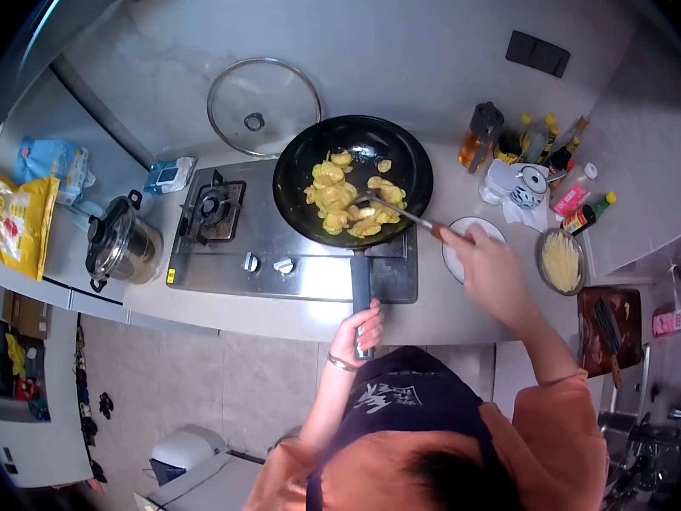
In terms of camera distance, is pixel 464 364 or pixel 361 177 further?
pixel 464 364

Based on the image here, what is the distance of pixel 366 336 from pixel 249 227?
0.474 meters

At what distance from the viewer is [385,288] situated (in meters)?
0.579

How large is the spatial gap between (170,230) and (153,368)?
143.0cm

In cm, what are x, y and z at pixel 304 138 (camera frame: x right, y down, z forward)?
(-8.5, -27.5, 56.6)

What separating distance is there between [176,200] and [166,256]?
214 mm

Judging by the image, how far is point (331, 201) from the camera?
58.3 cm

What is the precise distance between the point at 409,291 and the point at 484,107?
510mm

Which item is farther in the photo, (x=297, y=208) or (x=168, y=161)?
(x=168, y=161)

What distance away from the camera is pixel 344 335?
39.0 cm

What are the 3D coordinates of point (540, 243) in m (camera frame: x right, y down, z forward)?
(0.553, -0.036, 0.572)

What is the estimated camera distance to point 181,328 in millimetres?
1501

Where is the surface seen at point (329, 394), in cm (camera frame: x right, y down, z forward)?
(-1.8, 22.2, 37.8)

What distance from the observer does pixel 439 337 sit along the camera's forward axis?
545 mm

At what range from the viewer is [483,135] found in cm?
54.4

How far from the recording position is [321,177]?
2.011 feet

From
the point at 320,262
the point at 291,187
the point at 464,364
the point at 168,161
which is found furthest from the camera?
the point at 464,364

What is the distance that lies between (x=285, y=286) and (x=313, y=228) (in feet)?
0.540

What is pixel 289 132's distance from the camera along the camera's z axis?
790 millimetres

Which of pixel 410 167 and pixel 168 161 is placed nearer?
pixel 410 167

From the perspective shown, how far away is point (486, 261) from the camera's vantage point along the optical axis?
25.9 centimetres

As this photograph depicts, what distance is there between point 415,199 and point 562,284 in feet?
1.544

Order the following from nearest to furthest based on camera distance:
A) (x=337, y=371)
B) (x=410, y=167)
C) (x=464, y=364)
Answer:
(x=337, y=371) → (x=410, y=167) → (x=464, y=364)
